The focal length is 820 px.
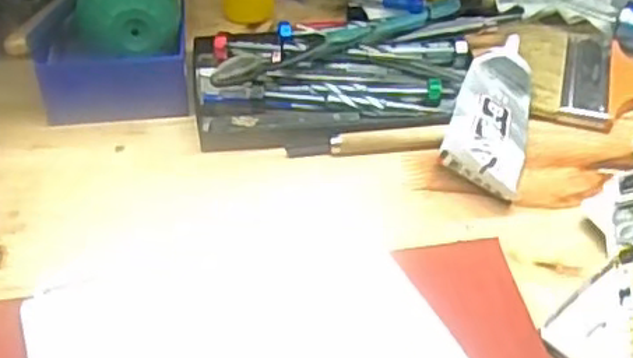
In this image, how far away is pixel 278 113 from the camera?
0.470 metres

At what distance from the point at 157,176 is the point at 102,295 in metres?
0.091

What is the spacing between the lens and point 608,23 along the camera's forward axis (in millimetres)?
537

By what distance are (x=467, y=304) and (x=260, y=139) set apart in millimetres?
156

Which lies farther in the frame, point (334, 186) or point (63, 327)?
point (334, 186)

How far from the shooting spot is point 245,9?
0.545m

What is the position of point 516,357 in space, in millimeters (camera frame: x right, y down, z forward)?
(88, 78, 361)

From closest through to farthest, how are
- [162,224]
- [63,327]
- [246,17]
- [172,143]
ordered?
[63,327] → [162,224] → [172,143] → [246,17]

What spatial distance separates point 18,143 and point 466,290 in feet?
0.847

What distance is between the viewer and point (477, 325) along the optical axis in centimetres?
37.2

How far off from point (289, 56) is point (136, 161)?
0.111m

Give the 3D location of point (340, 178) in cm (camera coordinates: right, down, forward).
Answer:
(1.3, 0.0, 44.7)

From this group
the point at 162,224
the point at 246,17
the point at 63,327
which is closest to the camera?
the point at 63,327

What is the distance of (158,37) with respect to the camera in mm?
458

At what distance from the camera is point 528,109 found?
1.588 ft

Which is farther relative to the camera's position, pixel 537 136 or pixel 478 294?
pixel 537 136

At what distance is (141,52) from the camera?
1.503 ft

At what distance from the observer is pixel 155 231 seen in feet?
1.384

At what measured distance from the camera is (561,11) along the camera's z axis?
54.5cm

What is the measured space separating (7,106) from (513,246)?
0.968 feet

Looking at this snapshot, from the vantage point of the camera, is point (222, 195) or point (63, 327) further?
point (222, 195)

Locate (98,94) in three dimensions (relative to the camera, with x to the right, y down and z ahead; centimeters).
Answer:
(-12.4, -4.8, 47.2)

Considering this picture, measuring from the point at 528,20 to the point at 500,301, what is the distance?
236 mm
